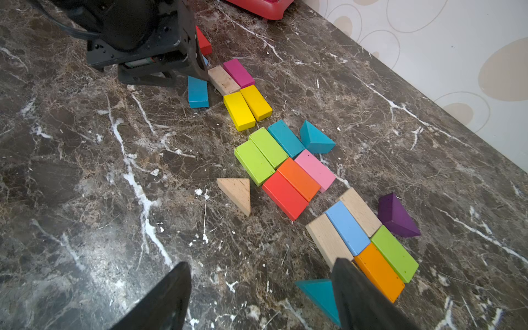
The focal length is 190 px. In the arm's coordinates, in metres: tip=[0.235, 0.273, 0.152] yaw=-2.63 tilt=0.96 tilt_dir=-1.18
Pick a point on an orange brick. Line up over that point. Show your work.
Orange brick: at (371, 261)
Where the gripper would land: (244, 269)
Gap right in the image ≈ 0.155 m
Gap up in the image ≈ 0.009 m
Image right, in the arm's axes = (cos(yaw), sin(yaw)) = (cos(-2.63), sin(-2.63)) = (-0.872, -0.490)
Image up, in the arm's axes = (-sin(yaw), cos(yaw)) = (0.490, -0.872)
Move = gap right × image right + gap up × image up = 0.155 × (-0.872, -0.490) + 0.009 × (0.490, -0.872) = (-0.131, -0.084) m
New position = tip + move = (0.235, 0.273) + (-0.131, -0.084) = (0.104, 0.189) m
Length of the move = √((-0.131)² + (-0.084)²) = 0.156 m
Lined up already (within 0.02 m)? 0.156 ≥ 0.02, so no
